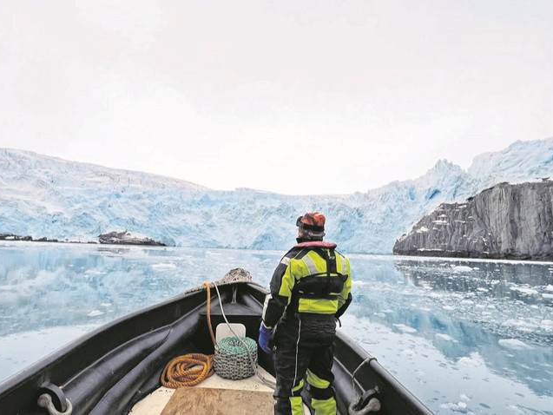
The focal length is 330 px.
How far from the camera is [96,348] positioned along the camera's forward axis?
230 centimetres

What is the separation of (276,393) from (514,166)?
154 ft

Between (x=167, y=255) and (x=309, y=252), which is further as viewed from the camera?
(x=167, y=255)

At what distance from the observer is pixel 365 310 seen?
9.81 meters

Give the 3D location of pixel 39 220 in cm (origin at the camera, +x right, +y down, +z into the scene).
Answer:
(-2568, 138, 3422)

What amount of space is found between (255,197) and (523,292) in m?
31.9

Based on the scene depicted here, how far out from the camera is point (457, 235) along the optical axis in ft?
137

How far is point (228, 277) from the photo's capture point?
4.62m

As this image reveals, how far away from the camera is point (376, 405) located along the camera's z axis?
6.39 feet

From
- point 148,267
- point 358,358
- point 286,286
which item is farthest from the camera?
point 148,267

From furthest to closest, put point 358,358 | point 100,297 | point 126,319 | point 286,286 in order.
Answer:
point 100,297 > point 126,319 > point 358,358 > point 286,286

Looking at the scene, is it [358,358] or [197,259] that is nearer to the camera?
[358,358]

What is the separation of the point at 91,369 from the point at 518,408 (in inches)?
197

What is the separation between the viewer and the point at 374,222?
130 ft

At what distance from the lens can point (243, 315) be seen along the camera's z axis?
3523 mm

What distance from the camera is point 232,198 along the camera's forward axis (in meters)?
42.4

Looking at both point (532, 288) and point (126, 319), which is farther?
point (532, 288)

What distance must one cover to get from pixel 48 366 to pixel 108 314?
6.71 metres

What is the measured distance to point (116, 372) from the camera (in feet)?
7.51

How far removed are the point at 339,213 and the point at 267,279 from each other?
2502cm

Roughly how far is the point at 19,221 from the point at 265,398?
4128 centimetres

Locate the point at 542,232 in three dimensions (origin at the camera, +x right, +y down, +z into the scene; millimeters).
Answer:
(28775, 2702, 37093)

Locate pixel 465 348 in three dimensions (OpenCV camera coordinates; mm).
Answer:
(3671, 2750, 6572)
